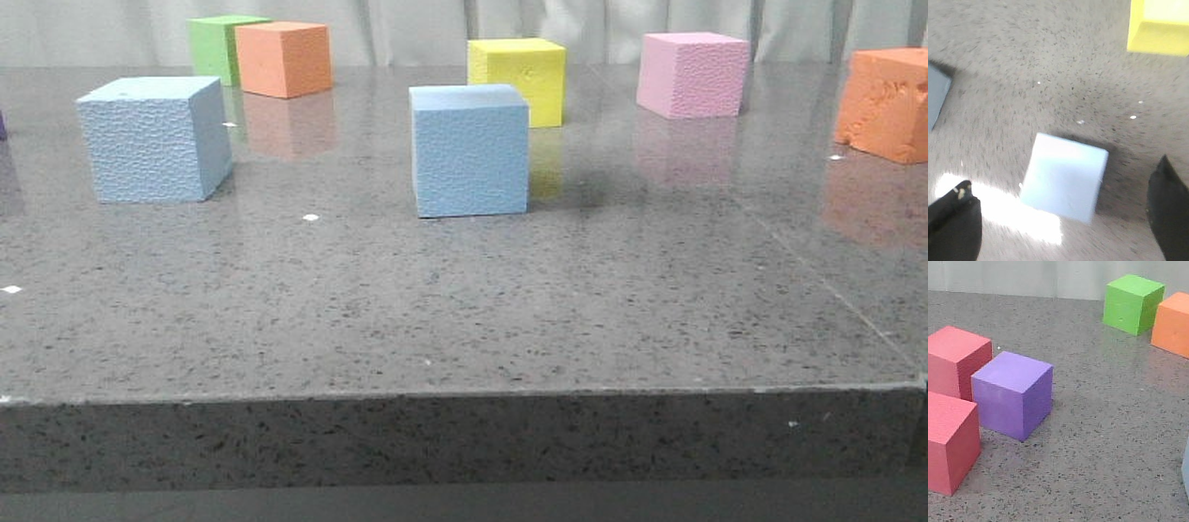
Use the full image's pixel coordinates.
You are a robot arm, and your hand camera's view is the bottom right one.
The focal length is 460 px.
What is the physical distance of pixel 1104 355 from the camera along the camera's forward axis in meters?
0.610

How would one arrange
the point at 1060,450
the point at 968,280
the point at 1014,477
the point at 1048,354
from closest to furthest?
the point at 1014,477 → the point at 1060,450 → the point at 1048,354 → the point at 968,280

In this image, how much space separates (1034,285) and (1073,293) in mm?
65

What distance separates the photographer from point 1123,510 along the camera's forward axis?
0.392 m

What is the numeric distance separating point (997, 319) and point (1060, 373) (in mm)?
174

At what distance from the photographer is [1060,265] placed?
28.92 inches

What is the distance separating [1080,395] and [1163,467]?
0.451ft

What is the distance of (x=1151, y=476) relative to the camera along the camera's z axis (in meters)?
0.427

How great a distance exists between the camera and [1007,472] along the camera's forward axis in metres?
0.425

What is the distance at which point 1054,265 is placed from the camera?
73.5 cm

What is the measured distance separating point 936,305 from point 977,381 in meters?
0.324

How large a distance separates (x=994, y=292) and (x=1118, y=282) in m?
0.216

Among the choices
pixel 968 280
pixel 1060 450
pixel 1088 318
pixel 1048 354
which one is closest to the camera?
pixel 1060 450

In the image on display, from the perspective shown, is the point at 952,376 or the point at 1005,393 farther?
the point at 952,376

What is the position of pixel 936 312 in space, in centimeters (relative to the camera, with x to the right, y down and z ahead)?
(-18.5, -11.9, 70.1)

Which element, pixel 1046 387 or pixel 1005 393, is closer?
pixel 1005 393

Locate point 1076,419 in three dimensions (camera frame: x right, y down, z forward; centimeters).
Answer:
(1.9, 3.0, 49.5)

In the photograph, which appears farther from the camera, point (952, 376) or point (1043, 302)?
point (1043, 302)

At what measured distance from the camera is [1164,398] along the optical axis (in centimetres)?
53.3

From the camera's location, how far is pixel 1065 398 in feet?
1.729

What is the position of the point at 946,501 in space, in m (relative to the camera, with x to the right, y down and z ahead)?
(-0.096, 0.095, 0.394)

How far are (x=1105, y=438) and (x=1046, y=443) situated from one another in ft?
0.198

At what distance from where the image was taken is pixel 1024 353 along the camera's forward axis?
1.997 feet
